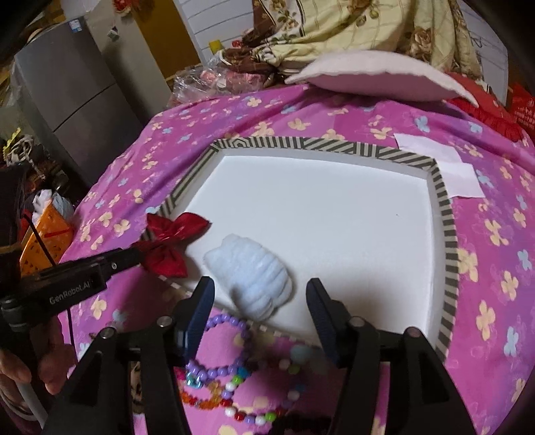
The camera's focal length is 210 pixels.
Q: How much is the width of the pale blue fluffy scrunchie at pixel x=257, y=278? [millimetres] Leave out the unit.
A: 49
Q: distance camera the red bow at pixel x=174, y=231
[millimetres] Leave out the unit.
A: 233
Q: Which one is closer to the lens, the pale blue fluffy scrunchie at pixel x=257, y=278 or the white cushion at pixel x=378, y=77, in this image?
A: pale blue fluffy scrunchie
